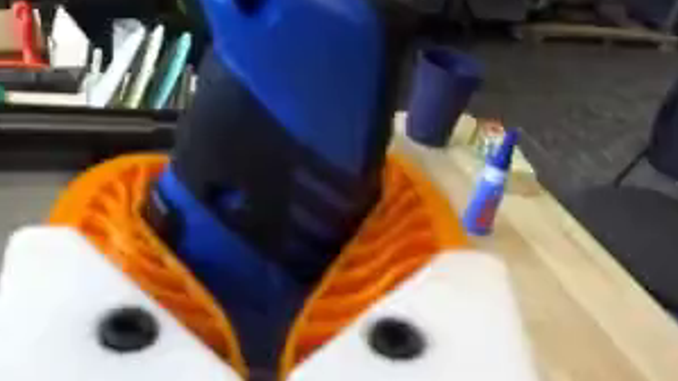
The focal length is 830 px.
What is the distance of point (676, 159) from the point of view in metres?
2.040

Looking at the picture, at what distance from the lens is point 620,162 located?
3247 millimetres

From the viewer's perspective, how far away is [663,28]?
4757mm

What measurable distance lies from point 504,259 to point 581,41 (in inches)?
152.25

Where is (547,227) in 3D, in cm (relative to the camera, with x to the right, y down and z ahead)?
(21.7, 3.7, 91.7)

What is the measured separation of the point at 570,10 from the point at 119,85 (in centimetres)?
418.1

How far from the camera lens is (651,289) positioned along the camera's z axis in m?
1.666

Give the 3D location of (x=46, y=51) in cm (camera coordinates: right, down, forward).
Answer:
(-43.0, -20.4, 116.7)

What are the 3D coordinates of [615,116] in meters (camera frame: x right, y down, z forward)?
(1.150, -0.319, 3.628)

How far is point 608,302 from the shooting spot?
827mm

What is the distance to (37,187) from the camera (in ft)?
0.834

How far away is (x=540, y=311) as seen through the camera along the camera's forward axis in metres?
0.785

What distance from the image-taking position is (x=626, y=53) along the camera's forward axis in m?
4.442

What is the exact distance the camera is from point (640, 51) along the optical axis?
14.934 feet
